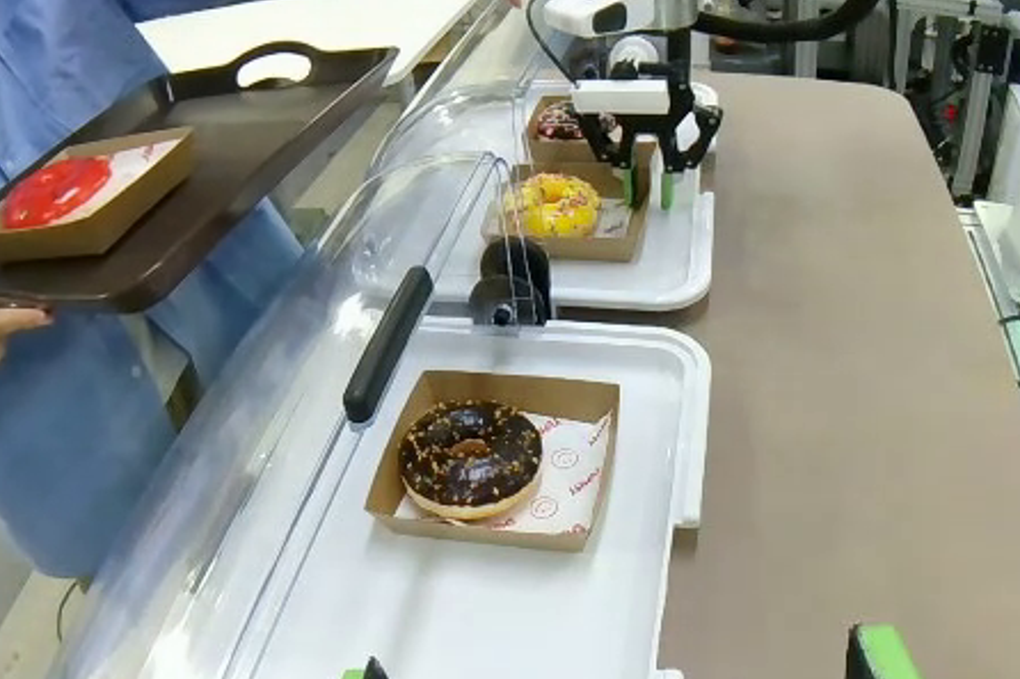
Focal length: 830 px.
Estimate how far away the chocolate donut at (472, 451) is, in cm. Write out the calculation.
Real span ~ 9.3 cm
Edge pixels: (401, 460), (540, 460)
Span in the image = 540 - 401 = 139 px
Depth = focal length * real span / span in the image = 830 * 9.3 / 139 = 55.5 cm
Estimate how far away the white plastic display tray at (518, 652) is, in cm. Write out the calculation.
Real span ~ 22.2 cm
Edge pixels: (277, 615), (655, 656)
Span in the image = sqrt((655 - 277)**2 + (656 - 615)**2) = 380 px
Depth = focal length * real span / span in the image = 830 * 22.2 / 380 = 48.5 cm
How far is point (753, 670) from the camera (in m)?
0.462
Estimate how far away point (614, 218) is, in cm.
78.3
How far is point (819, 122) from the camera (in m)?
0.994
